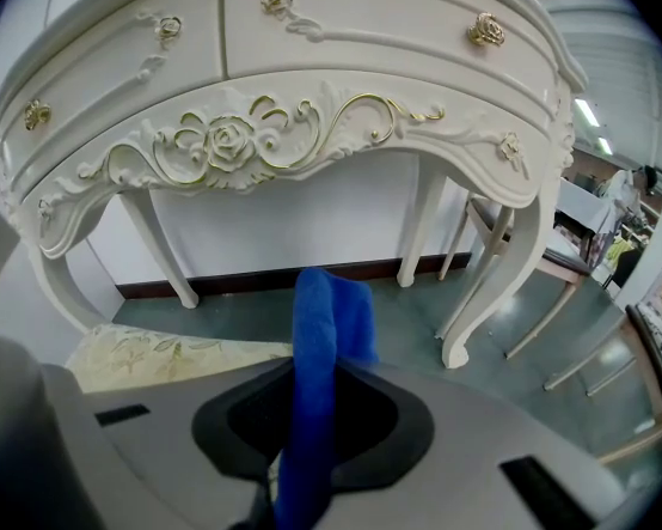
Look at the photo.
[request] What distance separates the cushioned seat @ (157, 358) from the blue cloth @ (318, 363)?
Options: 7.5 centimetres | 13.4 centimetres
[reply] 13.4 centimetres
[request] The blue cloth @ (318, 363) is how far from the camera?
Options: 19.1 centimetres | 9.3 centimetres
[reply] 9.3 centimetres
[request] Answer this for the image: the cushioned seat @ (157, 358) closer to the camera than point (246, 381)?
Options: No | Yes
[reply] No
[request] From the camera's point of view, is point (478, 312) more than 15 centimetres away?
Options: No | Yes
[reply] Yes
